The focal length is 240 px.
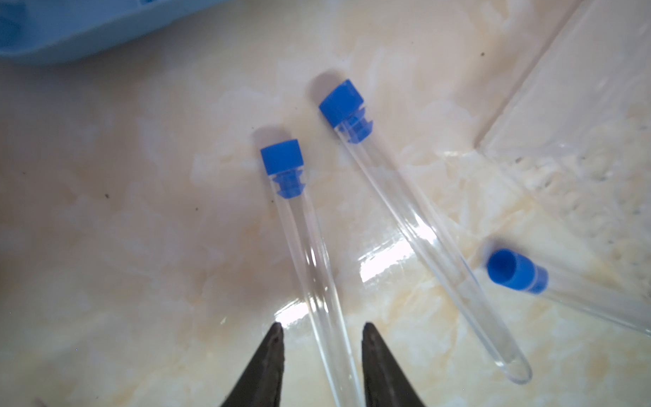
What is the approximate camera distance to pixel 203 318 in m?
0.113

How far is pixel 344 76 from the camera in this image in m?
0.098

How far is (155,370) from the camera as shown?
0.382 feet

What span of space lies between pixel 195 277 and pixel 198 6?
0.333 feet

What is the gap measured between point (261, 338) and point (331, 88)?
11.4 cm

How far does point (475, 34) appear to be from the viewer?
99 millimetres

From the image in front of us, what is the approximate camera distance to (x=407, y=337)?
0.123m

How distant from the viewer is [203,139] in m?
0.098

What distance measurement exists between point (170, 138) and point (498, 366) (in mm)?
194

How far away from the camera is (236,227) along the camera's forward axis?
0.349ft

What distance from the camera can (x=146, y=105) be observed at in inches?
3.72

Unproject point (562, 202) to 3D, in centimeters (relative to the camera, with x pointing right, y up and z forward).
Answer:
(11.3, 0.0, 11.5)

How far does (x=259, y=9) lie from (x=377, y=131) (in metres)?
0.065

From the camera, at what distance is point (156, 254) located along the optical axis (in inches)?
4.17

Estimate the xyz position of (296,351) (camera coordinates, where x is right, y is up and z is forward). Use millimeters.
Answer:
(-15, -69, 120)

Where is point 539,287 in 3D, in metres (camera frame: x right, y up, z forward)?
(0.094, -0.035, 0.107)

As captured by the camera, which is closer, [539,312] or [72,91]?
[72,91]

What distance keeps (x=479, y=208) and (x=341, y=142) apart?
0.072 m

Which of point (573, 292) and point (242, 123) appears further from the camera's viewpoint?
point (573, 292)

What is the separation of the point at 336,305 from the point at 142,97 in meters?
0.120
